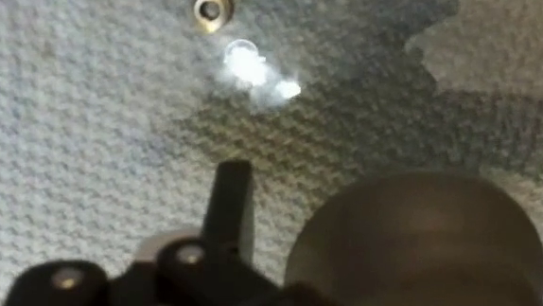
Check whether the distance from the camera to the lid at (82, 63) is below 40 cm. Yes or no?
Yes.
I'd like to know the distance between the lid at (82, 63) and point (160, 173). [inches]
Estimated: 1.4 in.
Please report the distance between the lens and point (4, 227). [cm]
The camera is 20.5 cm from point (4, 227).
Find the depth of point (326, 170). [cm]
About 19.4 cm.
